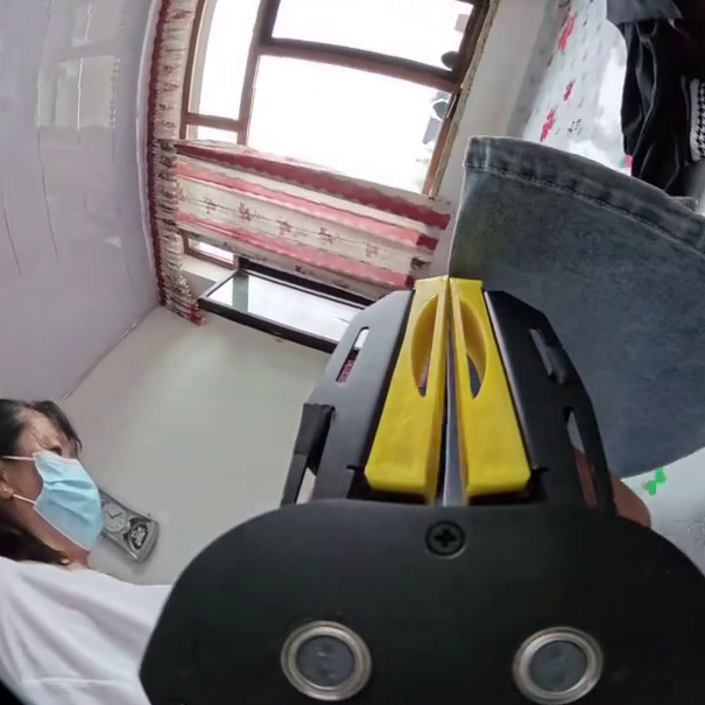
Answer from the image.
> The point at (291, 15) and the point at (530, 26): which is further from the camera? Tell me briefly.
It's the point at (291, 15).
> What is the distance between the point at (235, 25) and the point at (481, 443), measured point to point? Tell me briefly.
Looks like 2.80 m.
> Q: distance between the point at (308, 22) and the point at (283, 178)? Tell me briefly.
Around 1.09 m.
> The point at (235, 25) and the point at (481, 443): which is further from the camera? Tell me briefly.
The point at (235, 25), it's more distant.
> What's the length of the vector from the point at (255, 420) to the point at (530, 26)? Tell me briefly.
My estimate is 2.89 m.
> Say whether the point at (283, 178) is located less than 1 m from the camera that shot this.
No.
